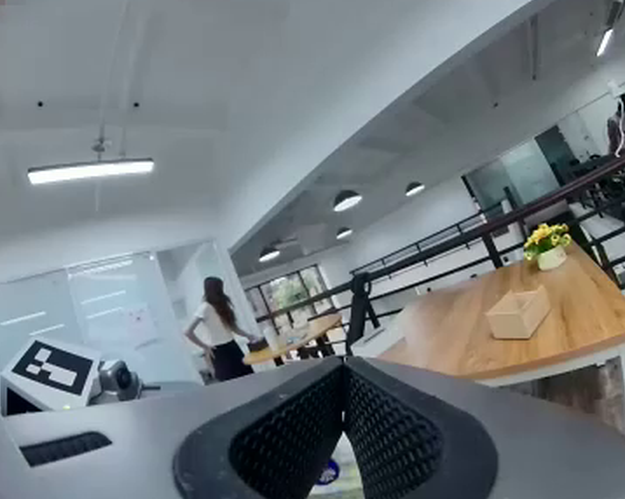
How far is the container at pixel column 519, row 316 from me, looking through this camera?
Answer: 1.8 ft.
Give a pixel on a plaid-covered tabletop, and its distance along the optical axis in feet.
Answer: I don't see any plaid-covered tabletop in this image.
